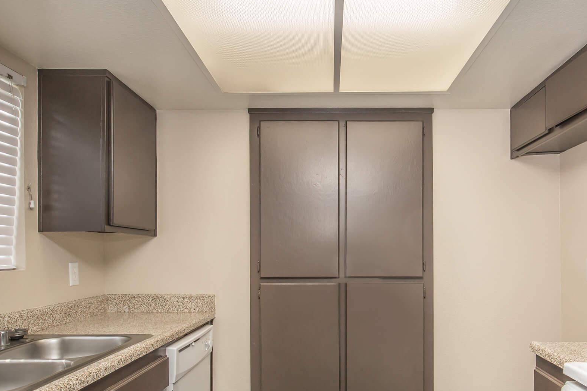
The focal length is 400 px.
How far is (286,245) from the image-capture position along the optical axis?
2.49 meters

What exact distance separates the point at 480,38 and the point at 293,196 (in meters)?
1.34

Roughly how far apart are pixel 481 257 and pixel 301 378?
1370 mm

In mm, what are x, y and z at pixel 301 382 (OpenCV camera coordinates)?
(55, 1159, 2368)

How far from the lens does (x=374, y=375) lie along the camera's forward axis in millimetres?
2306

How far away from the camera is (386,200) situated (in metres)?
2.44

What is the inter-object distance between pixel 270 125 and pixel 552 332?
7.28 feet

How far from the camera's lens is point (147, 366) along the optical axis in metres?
1.70

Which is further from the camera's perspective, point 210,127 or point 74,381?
point 210,127

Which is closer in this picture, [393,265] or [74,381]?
[74,381]

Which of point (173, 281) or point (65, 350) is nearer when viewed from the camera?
point (65, 350)

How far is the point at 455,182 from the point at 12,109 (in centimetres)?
234

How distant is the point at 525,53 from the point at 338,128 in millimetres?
1129

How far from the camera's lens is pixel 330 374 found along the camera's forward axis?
2341mm

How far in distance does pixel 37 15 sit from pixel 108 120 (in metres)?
0.55

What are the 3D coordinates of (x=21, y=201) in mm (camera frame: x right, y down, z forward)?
(-1229, 45, 2046)

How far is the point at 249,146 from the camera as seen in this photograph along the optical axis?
2643 millimetres

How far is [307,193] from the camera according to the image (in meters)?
2.51

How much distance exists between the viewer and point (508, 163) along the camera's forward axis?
2415 mm

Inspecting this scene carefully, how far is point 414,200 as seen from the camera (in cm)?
242

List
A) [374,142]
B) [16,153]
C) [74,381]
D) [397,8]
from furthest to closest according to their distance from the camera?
[374,142], [16,153], [397,8], [74,381]

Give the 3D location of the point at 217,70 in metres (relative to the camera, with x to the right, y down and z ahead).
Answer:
(-0.37, -0.63, 2.20)

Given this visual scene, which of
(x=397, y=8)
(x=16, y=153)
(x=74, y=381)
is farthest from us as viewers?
(x=16, y=153)
